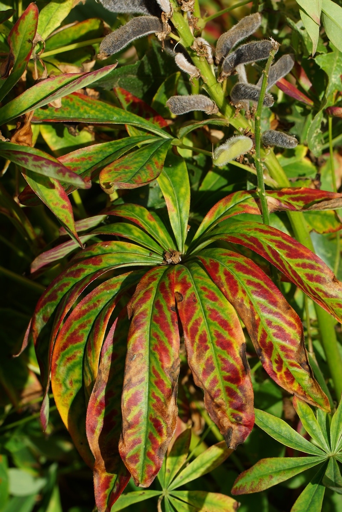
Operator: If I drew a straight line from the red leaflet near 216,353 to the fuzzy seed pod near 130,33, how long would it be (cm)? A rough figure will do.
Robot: approximately 19 centimetres
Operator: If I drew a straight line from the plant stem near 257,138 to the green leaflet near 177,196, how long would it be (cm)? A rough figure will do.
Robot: approximately 8 centimetres
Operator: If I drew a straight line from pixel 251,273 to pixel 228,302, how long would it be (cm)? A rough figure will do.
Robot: approximately 2 centimetres
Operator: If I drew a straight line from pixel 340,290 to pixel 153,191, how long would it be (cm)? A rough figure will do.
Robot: approximately 17 centimetres
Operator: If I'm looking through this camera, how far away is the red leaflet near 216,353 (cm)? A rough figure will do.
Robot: approximately 29 centimetres
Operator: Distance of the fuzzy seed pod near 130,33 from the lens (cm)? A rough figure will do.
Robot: approximately 32 centimetres
